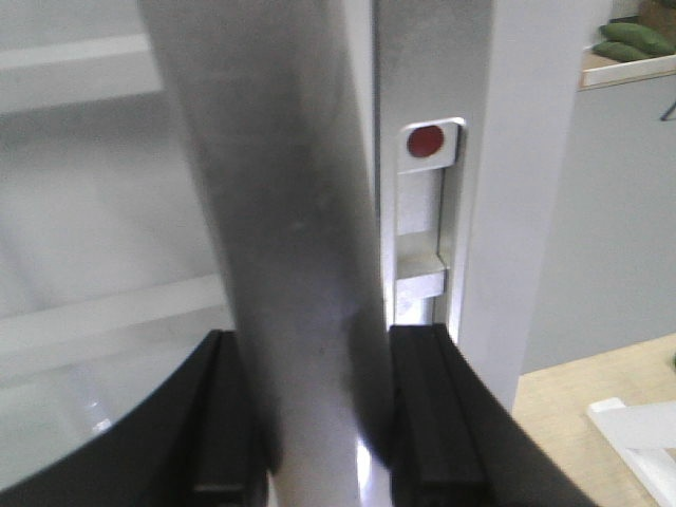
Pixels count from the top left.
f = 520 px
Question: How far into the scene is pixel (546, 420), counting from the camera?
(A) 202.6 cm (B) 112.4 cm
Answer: B

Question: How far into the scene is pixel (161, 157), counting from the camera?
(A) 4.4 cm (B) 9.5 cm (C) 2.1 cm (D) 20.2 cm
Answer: D

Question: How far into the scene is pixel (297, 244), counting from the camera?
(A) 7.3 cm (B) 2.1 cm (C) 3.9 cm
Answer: A

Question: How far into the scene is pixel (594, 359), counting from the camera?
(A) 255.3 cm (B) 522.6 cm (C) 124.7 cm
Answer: C

